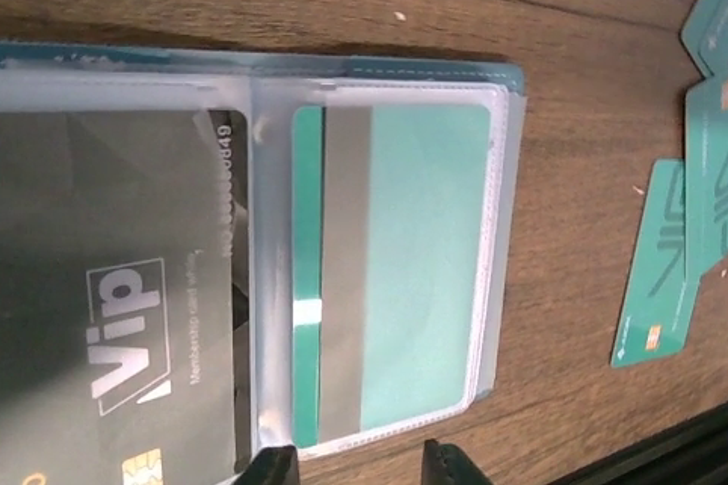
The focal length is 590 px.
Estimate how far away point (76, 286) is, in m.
0.105
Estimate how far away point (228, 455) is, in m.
0.137
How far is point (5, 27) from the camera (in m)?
0.105
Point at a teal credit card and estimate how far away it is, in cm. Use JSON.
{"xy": [659, 299], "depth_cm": 24.9}
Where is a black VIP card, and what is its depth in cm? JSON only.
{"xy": [91, 216], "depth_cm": 10.4}
